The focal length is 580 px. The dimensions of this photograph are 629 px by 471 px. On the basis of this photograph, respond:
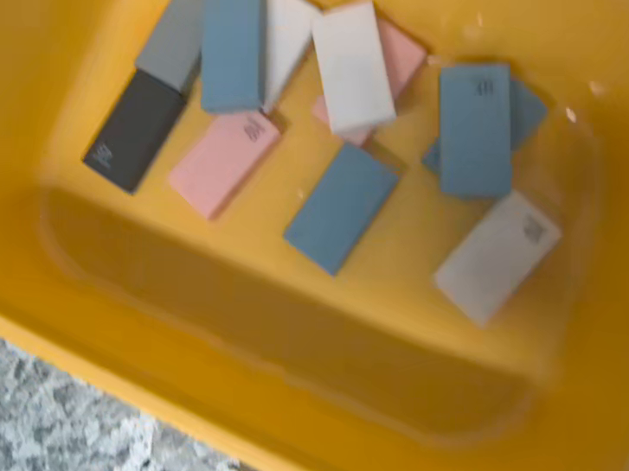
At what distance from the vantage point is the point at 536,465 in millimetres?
187

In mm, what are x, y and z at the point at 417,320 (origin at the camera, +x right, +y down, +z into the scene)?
(39, 30, 226)

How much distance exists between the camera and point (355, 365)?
0.226 meters

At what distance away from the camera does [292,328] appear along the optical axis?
0.231 metres

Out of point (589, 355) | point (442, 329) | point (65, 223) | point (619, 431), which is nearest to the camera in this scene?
point (619, 431)

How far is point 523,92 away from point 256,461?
15.6cm

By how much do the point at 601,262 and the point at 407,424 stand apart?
90mm

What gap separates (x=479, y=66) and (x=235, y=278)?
0.396 ft

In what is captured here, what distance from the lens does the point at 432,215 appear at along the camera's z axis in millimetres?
230

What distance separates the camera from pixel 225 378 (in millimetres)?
213

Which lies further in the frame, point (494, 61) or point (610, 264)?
point (494, 61)

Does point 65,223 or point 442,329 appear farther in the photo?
point 65,223

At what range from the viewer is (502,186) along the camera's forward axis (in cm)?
21.0

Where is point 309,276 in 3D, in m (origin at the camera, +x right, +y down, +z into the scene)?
(-0.003, 0.015, 0.233)

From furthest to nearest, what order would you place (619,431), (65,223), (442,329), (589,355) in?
1. (65,223)
2. (442,329)
3. (589,355)
4. (619,431)

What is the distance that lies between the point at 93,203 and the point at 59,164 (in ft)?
0.078

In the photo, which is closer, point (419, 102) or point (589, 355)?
point (589, 355)

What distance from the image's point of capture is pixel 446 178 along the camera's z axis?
0.697 ft

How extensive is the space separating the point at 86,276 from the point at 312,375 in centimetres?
10.2

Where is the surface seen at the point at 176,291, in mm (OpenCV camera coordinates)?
(-58, 21, 238)

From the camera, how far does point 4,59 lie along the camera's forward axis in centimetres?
21.7

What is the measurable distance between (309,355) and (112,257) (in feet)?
0.301

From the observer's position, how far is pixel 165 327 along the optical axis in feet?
0.767
